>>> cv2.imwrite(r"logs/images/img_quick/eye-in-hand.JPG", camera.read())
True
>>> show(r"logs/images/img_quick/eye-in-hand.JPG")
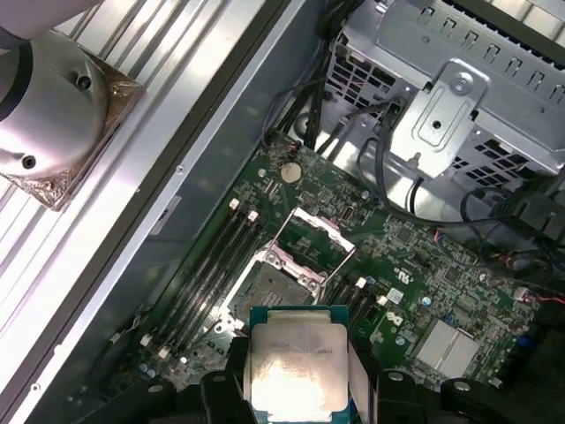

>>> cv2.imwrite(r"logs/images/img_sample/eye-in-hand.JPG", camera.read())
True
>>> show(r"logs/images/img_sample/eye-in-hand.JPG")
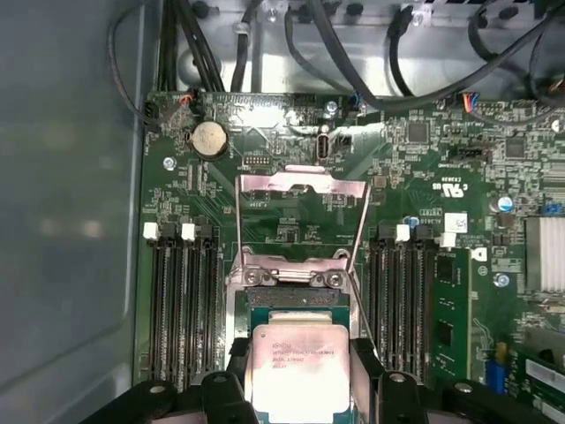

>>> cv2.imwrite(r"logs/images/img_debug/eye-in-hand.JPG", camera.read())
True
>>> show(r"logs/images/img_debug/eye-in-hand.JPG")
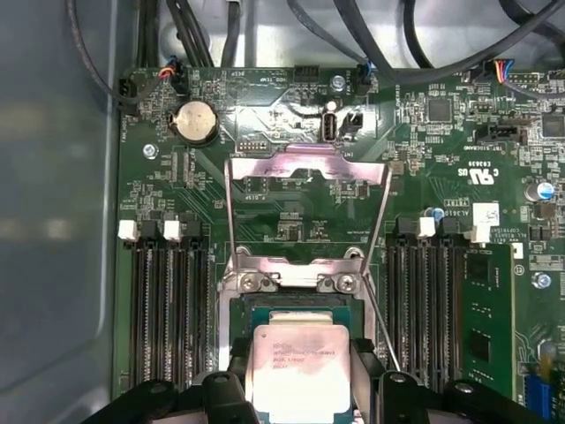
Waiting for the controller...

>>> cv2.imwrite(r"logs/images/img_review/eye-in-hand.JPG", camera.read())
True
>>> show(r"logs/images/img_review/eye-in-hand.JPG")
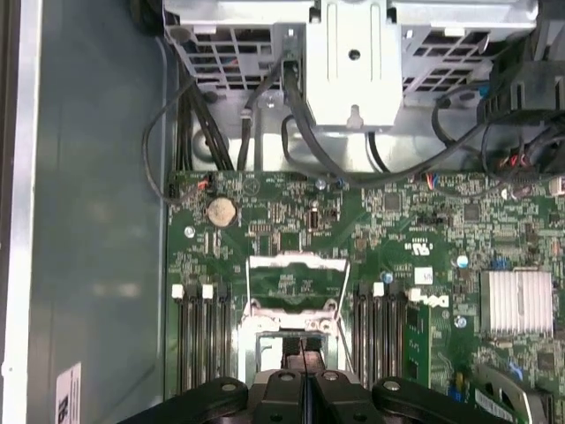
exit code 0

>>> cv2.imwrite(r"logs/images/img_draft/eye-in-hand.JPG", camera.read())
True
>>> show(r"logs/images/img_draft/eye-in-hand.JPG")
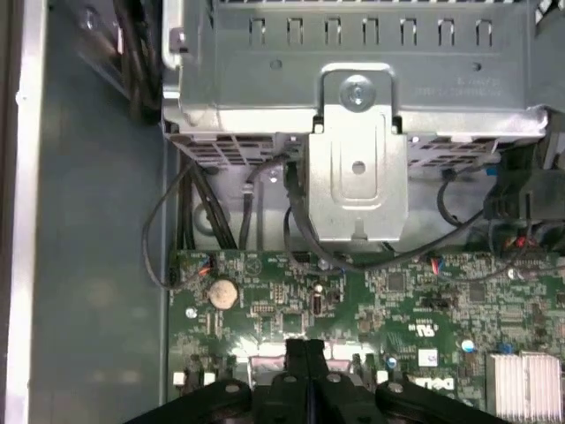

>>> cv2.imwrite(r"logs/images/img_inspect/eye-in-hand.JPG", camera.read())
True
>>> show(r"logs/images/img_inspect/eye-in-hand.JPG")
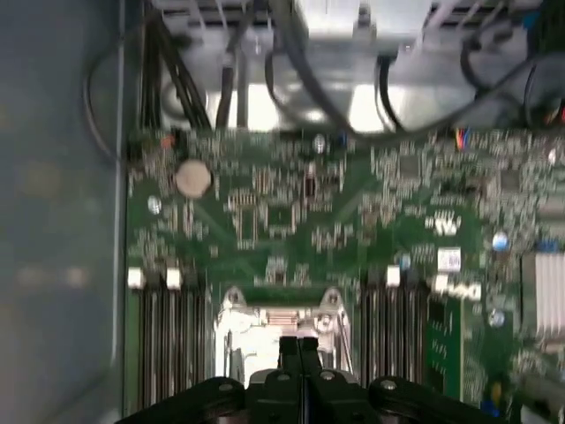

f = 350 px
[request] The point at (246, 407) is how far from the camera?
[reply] 9.8 cm
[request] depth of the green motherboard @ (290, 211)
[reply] 20.0 cm
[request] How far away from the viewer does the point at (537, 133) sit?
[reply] 19.9 cm
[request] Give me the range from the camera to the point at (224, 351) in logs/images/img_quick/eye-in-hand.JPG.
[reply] 32.6 cm
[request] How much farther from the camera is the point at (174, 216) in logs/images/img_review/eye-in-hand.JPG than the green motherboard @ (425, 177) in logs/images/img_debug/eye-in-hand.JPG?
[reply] 7.8 cm
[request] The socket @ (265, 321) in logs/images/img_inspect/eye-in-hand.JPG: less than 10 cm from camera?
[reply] no
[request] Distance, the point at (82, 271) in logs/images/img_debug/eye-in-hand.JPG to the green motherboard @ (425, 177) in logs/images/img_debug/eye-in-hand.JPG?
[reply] 16.5 cm
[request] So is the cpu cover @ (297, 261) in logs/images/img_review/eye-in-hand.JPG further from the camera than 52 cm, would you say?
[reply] no
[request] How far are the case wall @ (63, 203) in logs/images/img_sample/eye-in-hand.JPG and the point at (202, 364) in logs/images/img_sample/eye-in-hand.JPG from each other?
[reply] 11.5 cm
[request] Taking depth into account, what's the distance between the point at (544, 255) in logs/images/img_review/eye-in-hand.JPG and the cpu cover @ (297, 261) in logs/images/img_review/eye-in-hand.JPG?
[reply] 17.9 cm
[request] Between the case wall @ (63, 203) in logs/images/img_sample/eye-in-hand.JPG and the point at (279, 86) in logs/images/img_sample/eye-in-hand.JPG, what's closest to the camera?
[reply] the case wall @ (63, 203) in logs/images/img_sample/eye-in-hand.JPG
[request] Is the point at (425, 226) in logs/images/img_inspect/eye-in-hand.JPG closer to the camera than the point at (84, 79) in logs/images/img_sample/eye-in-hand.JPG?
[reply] no
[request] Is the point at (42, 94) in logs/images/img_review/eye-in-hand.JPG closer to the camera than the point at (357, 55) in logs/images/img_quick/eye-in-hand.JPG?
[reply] yes
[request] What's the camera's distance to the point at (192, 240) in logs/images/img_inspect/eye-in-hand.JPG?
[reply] 20.0 cm
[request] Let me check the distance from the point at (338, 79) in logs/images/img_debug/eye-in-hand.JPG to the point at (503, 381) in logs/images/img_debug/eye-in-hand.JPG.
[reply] 15.3 cm
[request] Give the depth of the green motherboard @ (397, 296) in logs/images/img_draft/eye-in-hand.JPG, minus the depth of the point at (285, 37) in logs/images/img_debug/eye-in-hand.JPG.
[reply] 5.5 cm
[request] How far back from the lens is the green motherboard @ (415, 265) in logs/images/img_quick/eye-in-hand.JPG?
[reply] 33.0 cm
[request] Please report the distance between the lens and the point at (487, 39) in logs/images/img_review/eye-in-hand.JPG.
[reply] 18.7 cm
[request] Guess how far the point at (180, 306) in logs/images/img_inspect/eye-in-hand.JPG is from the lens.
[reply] 19.6 cm
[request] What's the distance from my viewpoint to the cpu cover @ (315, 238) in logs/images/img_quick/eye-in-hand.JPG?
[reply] 33.3 cm
